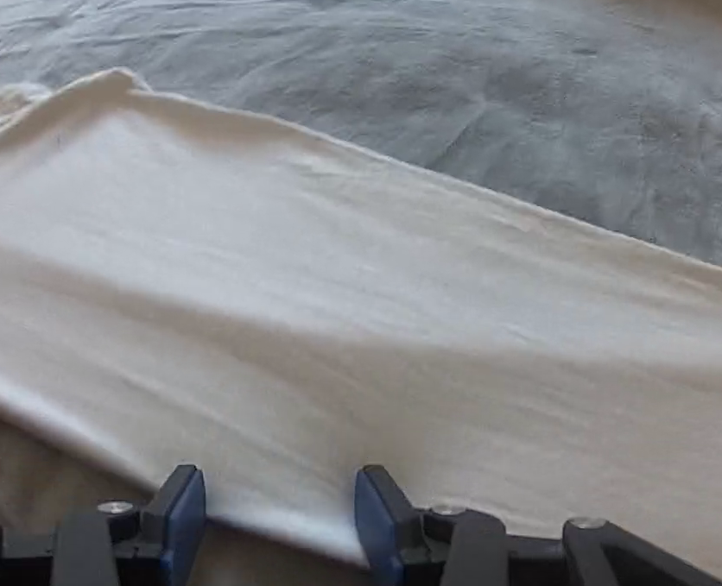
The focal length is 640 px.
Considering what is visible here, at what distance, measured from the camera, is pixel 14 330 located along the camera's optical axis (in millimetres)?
200

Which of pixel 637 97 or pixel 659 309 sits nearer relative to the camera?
pixel 659 309

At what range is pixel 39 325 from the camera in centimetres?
20.1

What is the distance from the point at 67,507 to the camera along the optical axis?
16.1 centimetres

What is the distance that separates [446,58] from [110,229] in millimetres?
197

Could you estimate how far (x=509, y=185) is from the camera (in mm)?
249

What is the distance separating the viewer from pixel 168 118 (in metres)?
0.29

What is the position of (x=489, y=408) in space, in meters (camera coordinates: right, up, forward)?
(0.036, -0.032, 0.174)

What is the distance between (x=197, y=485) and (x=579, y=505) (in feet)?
0.32

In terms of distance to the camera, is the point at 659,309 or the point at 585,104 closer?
the point at 659,309

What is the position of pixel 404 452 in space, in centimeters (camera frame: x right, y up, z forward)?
(1.2, -4.2, 16.8)

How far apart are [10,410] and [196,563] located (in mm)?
79

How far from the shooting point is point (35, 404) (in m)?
0.18

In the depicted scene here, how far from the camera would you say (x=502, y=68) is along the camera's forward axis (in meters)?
0.32

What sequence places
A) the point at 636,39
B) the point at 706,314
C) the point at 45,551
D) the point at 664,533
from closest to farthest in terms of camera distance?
the point at 45,551 → the point at 664,533 → the point at 706,314 → the point at 636,39

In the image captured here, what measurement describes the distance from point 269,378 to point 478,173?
126 millimetres

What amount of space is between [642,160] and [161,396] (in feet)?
0.72

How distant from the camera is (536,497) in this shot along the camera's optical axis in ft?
0.51

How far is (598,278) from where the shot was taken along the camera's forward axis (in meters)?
0.21

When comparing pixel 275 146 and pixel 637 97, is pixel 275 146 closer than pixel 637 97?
Yes

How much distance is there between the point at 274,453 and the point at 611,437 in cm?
9.3

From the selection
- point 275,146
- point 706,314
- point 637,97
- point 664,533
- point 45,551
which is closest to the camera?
point 45,551

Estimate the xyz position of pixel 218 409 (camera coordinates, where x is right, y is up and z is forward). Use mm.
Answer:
(-40, -33, 178)
